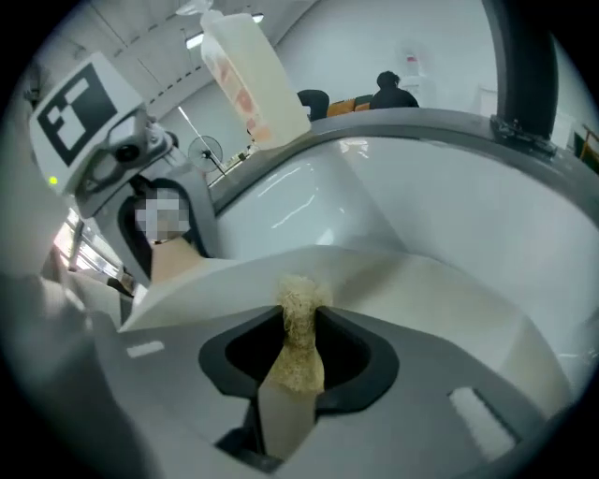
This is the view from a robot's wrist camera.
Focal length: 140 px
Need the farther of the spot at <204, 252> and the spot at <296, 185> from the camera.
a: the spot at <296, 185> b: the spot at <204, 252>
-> a
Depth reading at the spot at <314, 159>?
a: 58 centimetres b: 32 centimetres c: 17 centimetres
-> c
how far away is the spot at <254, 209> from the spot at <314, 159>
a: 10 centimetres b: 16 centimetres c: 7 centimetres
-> a
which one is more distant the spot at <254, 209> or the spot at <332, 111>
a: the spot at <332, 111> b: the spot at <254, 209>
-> a
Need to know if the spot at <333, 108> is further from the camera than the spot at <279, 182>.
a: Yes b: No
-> a
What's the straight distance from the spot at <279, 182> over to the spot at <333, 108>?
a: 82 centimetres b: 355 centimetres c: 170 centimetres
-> b
